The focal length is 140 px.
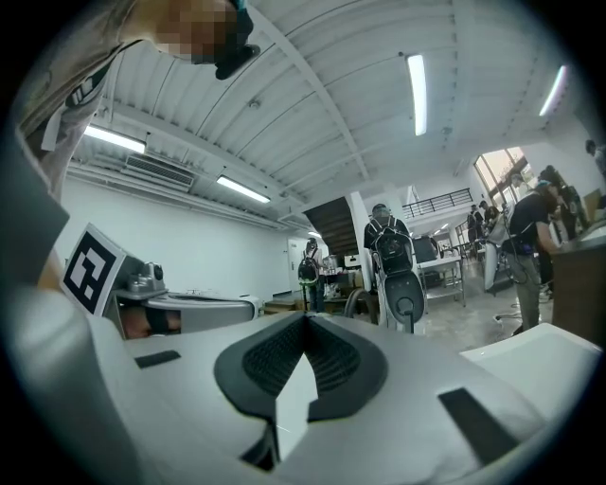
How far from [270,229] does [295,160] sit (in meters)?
2.682

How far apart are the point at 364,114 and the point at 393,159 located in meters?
1.327

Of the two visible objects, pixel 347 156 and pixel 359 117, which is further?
pixel 347 156

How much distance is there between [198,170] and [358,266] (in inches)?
161.79

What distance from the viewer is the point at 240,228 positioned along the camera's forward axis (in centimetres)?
374.0

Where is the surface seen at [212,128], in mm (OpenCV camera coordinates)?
(-1222, -1467, 1491)

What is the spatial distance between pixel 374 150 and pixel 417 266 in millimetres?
2173

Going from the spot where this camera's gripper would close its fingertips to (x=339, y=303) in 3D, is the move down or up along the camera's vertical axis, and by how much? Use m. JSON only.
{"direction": "down", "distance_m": 1.179}

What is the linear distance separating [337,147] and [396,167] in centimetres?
143.0

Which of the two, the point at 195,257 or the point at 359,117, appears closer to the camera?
the point at 359,117

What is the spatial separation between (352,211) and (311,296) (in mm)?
2120

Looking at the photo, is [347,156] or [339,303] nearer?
[347,156]

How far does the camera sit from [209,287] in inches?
107.48

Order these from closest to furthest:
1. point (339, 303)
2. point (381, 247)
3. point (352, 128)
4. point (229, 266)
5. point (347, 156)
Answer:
point (381, 247) → point (352, 128) → point (347, 156) → point (339, 303) → point (229, 266)

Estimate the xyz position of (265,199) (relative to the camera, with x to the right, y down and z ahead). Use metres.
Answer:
(-0.765, -0.763, 2.892)

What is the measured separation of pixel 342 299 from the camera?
247.5cm

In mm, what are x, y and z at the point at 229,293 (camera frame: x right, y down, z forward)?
(-1724, 1359, 3062)

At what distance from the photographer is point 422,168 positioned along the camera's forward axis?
88.60 inches

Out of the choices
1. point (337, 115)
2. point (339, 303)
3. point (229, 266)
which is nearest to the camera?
point (337, 115)

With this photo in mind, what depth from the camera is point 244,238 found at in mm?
3778

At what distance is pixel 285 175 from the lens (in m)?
2.757

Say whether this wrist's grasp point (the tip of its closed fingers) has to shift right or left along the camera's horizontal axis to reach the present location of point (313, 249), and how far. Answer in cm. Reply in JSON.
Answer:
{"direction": "right", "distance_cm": 19.9}

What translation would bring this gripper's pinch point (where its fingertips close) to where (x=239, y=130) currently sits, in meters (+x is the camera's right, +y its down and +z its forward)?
(-0.867, -1.516, 1.521)

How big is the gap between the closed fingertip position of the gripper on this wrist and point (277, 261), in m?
4.626

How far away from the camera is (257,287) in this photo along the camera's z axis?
3.737 metres

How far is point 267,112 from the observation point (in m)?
1.450

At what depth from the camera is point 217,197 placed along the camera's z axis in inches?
123.02
